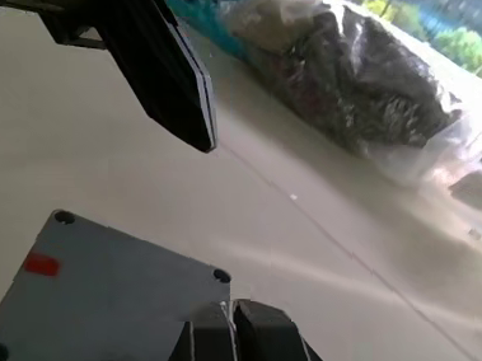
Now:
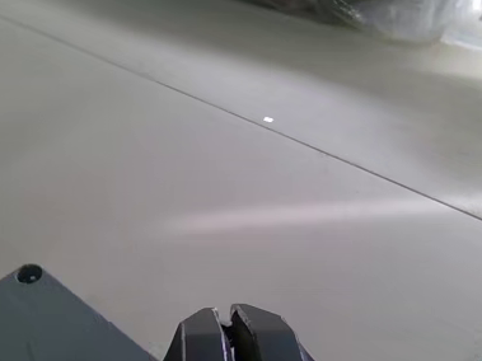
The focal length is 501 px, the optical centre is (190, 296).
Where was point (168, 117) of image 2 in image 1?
[221, 166]
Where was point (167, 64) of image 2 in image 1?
[222, 125]
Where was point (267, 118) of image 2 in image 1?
[293, 196]
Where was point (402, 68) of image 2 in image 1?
[387, 199]
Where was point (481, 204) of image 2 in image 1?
[428, 310]
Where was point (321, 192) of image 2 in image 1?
[327, 262]
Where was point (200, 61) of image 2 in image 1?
[246, 134]
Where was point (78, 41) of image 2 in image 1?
hidden
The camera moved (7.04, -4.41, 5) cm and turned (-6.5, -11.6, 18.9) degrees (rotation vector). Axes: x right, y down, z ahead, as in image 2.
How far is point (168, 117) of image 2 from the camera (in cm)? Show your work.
In image 1: (221, 166)
Lens distortion: small
With the camera's turn undone = (221, 166) rotated by (6.5, 11.6, -18.9) degrees = (270, 79)
Disparity in x = 270 - 168 = 102 px
Pixels from centre = 270 - 190 = 80 px
Depth = (focal length × move right - pixels from centre × move ahead) / disparity = (501 × 7.04 - 80 × 5) / 102 = (3527.04 - 400) / 102 = 3127.04 / 102 = 30.7 cm
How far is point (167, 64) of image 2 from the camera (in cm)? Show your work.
In image 1: (222, 125)
Lens distortion: small
With the camera's turn undone = (222, 125) rotated by (6.5, 11.6, -18.9) degrees = (257, 36)
Disparity in x = 257 - 167 = 90 px
Pixels from centre = 257 - 190 = 67 px
Depth = (focal length × move right - pixels from centre × move ahead) / disparity = (501 × 7.04 - 67 × 5) / 90 = (3527.04 - 335) / 90 = 3192.04 / 90 = 35.5 cm
